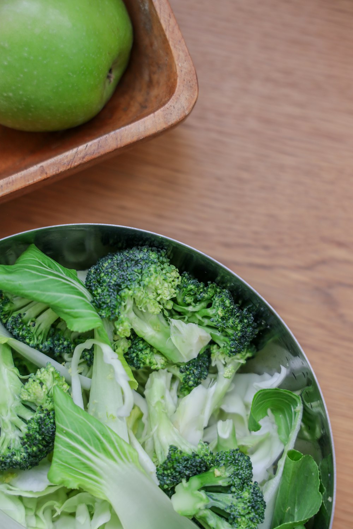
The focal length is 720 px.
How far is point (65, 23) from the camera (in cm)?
38.2
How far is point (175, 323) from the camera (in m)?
0.382
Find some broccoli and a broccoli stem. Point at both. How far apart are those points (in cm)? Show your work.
Broccoli: at (144, 301), depth ≈ 37.7 cm
Broccoli stem: at (155, 333), depth ≈ 38.3 cm
Gap across the image ≈ 1.8 cm
Depth gap = 38.3 − 37.7 = 0.6 cm
Total distance = √(gap across the image² + depth gap²) = √(1.8² + 0.6²) = 1.9 cm
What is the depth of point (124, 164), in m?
0.429
